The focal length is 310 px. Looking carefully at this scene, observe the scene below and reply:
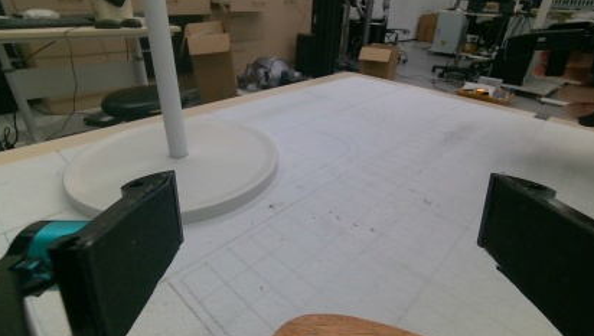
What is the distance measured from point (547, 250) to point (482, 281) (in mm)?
172

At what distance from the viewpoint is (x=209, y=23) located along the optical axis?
7.980 feet

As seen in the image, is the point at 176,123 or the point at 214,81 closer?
the point at 176,123

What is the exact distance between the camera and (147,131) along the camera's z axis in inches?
15.08

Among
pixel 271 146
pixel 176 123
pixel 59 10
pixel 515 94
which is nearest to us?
pixel 176 123

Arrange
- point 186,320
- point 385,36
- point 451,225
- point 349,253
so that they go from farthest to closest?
point 385,36 → point 451,225 → point 349,253 → point 186,320

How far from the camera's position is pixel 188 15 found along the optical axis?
98.41 inches

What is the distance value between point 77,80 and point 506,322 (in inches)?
80.95

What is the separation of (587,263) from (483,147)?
15.53 inches

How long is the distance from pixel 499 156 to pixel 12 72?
1.955 m

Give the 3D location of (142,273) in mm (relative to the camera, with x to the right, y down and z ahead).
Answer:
(-35, 24, 71)

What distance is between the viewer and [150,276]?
0.075 meters

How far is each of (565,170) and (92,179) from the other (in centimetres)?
50.4

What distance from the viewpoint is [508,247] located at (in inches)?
3.19

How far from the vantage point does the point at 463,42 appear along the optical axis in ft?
13.449

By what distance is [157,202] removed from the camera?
0.079 meters

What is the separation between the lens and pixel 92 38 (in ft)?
4.177

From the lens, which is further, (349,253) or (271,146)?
(271,146)

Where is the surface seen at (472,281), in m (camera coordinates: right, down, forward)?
(0.120, 0.078, 0.213)

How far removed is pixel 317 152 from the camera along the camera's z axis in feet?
1.232

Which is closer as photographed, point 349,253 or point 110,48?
point 349,253

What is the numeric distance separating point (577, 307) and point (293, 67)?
353.5 centimetres

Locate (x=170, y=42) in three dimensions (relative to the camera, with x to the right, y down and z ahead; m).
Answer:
(-0.114, -0.114, 0.282)
